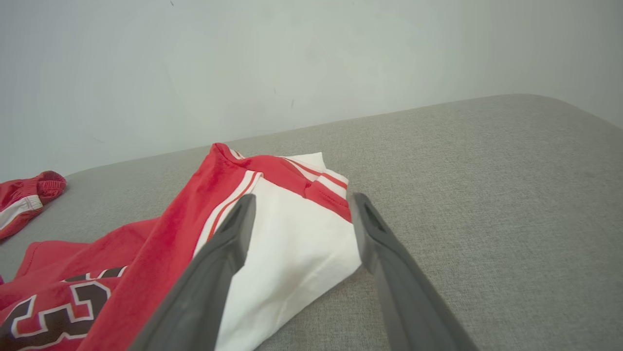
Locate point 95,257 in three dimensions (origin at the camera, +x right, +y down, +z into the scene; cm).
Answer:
(-19.6, 7.6, 21.1)

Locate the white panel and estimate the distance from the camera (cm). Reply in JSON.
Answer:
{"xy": [292, 244], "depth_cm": 15.8}

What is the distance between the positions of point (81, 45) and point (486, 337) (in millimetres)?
795

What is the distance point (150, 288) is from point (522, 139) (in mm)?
375

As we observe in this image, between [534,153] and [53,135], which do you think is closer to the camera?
[534,153]

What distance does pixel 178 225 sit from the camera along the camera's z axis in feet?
0.599

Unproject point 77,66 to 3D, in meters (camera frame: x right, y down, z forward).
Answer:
(-0.533, -0.250, 0.520)

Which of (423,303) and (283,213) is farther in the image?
(283,213)

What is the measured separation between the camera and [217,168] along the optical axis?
0.215m

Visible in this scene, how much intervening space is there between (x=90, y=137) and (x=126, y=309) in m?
0.699

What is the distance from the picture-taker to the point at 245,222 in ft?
0.294

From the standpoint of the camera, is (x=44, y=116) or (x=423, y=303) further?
(x=44, y=116)

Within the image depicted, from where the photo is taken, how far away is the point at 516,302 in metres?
0.136

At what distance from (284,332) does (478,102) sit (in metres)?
0.416

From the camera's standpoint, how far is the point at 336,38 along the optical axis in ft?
1.508

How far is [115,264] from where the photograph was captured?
203 mm

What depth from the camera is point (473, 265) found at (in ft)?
0.515

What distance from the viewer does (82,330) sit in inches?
6.22
